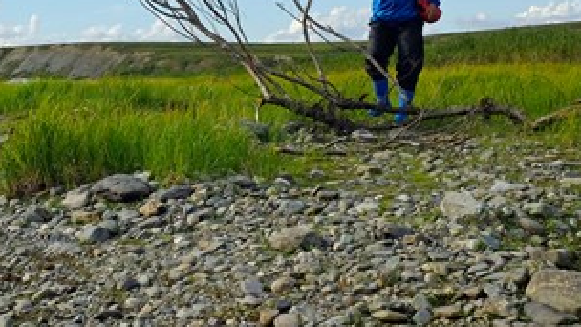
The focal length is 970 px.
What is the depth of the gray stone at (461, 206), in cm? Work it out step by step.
Endpoints: (439, 206), (483, 206)
Real span: about 33.0 cm
Span in pixels = 483 - 439 = 44 px
Distance = focal length * real span / span in pixels = 970 * 33.0 / 44 = 727.5 cm
